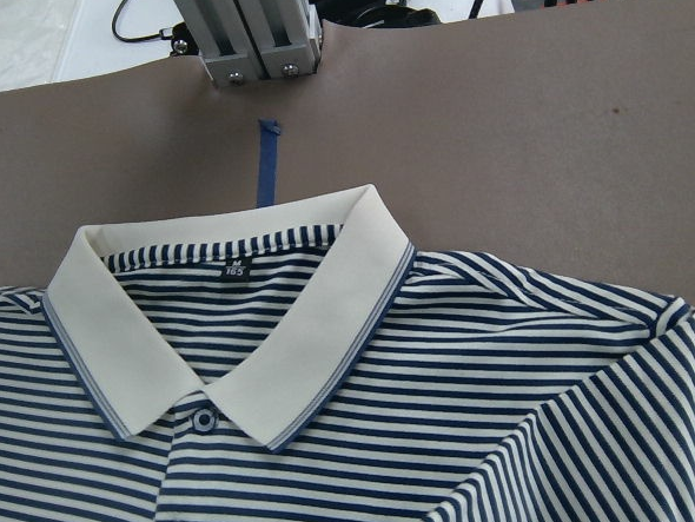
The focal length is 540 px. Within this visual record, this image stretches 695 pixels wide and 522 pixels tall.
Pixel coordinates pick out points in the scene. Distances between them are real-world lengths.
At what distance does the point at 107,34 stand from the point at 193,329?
0.40 meters

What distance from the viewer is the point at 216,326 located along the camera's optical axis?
0.27 m

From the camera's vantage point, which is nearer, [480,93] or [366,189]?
[366,189]

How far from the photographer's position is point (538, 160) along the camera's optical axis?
28.1 cm

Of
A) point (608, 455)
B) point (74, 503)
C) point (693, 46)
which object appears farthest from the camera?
point (693, 46)

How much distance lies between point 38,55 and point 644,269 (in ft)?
1.85

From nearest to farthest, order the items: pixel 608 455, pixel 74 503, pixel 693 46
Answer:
pixel 608 455, pixel 74 503, pixel 693 46

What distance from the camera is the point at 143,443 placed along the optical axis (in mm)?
250

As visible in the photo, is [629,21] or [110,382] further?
[629,21]

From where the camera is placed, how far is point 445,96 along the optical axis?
1.003 ft

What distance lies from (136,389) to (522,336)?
0.585ft

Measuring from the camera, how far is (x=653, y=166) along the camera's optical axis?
270 millimetres

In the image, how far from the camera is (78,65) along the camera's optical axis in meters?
0.52

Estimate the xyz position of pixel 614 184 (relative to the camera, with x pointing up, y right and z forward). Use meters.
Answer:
(0.038, 0.131, 0.269)

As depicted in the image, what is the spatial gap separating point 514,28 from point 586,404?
0.704ft

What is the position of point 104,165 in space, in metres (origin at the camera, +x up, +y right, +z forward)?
(0.057, -0.146, 0.324)

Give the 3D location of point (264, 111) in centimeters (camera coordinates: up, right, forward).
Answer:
(8.8, -4.9, 32.1)

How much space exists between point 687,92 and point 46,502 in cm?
37.2

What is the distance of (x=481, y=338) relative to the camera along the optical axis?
0.797 ft

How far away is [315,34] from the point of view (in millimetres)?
308

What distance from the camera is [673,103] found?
28.2 centimetres

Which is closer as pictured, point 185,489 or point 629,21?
point 185,489

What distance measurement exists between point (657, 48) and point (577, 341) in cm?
17.5
